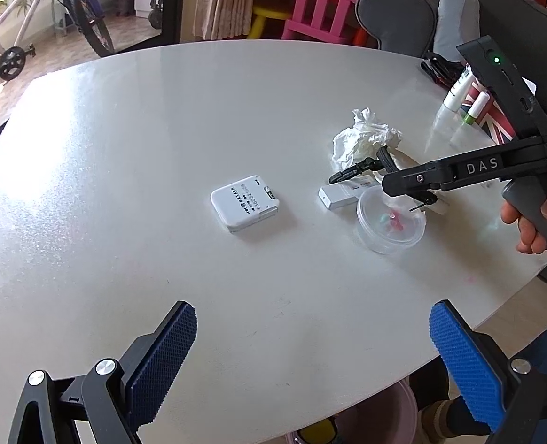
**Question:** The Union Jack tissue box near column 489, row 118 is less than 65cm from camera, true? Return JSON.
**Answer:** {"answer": true}

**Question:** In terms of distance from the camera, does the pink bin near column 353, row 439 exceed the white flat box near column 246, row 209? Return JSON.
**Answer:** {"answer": true}

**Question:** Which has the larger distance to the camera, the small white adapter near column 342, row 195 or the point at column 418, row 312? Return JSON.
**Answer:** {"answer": "small white adapter near column 342, row 195"}

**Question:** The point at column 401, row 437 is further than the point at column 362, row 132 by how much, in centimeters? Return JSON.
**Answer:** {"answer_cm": 6.6}

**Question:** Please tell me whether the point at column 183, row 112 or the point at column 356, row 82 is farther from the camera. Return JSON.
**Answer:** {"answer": "point at column 356, row 82"}

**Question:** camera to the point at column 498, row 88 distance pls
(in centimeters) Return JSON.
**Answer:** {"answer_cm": 13.1}

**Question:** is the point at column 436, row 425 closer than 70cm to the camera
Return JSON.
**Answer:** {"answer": true}

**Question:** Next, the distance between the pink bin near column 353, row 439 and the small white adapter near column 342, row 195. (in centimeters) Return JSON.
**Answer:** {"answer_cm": 51.8}

